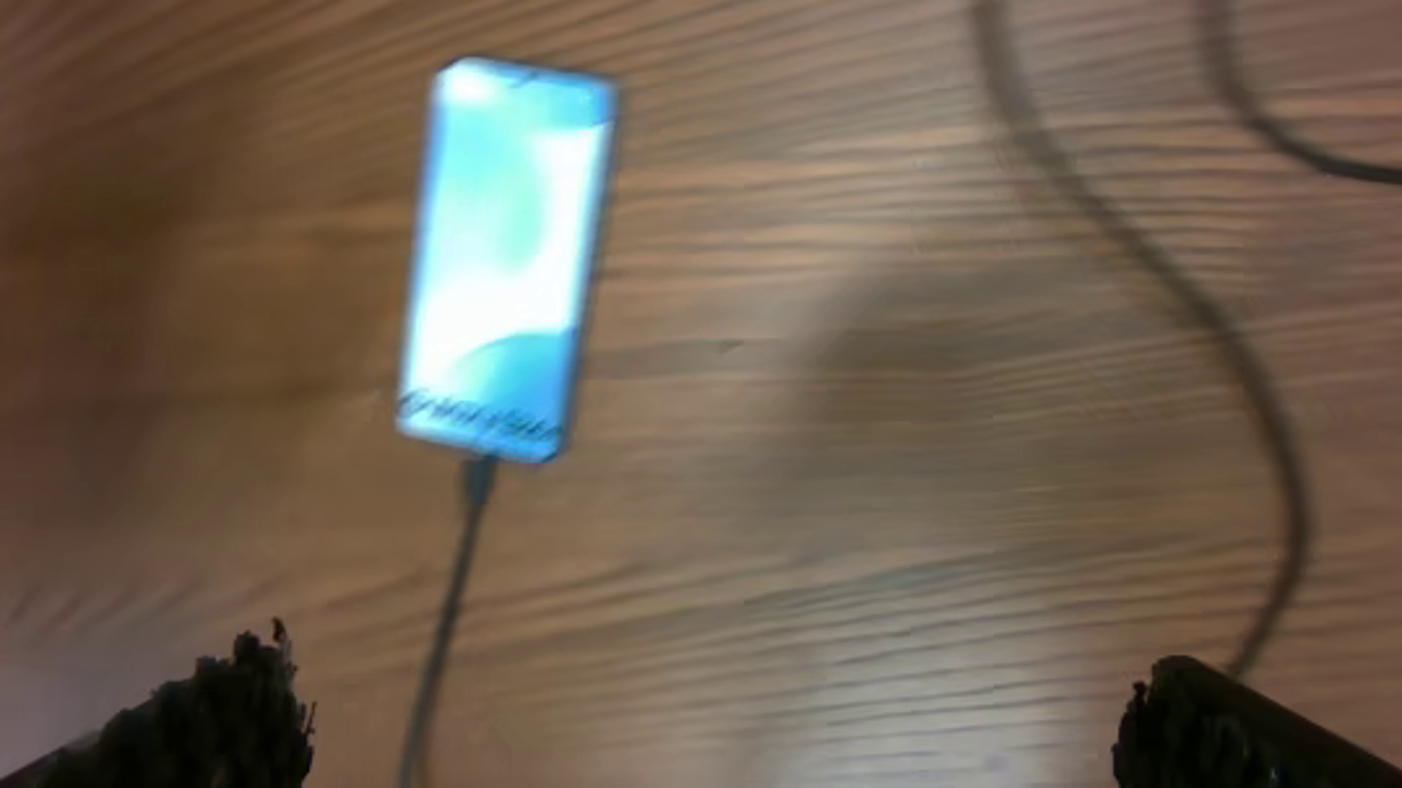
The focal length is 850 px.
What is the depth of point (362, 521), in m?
0.385
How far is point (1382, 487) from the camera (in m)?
0.308
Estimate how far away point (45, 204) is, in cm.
39.0
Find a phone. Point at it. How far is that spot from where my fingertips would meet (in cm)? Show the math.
Where the fingertips would meet: pixel (735, 696), depth ≈ 9.5 cm
Phone: pixel (521, 118), depth ≈ 33.6 cm
Ahead = object depth - fingertip depth = 33.6 - 9.5 = 24.1 cm
Right of the fingertips ≈ -8.6 cm
Down from the fingertips ≈ -14.2 cm
Straight-line distance = sqrt(ahead^2 + right^2 + down^2) = sqrt(24.1^2 + (-8.6)^2 + (-14.2)^2) = 29.3 cm
